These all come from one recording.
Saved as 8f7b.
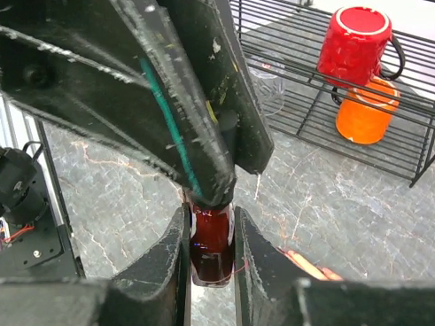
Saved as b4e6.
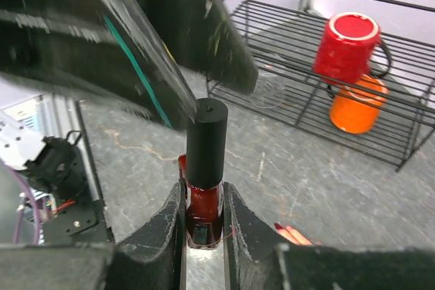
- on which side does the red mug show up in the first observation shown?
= right
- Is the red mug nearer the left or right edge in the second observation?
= right
